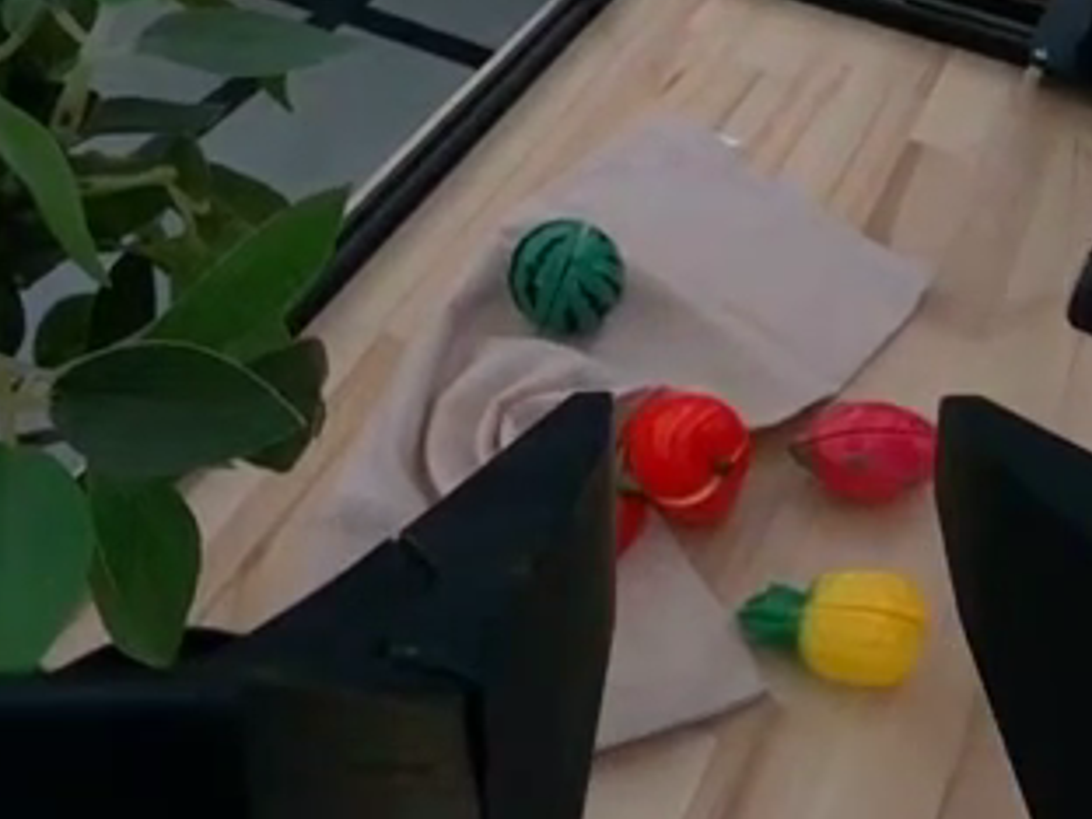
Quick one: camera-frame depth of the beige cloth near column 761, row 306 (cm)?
64 cm.
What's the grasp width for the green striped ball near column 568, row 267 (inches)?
2 in.
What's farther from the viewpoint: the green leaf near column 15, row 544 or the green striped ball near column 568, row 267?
The green striped ball.
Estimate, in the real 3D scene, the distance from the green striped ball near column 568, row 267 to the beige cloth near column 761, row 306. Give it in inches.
5 in.
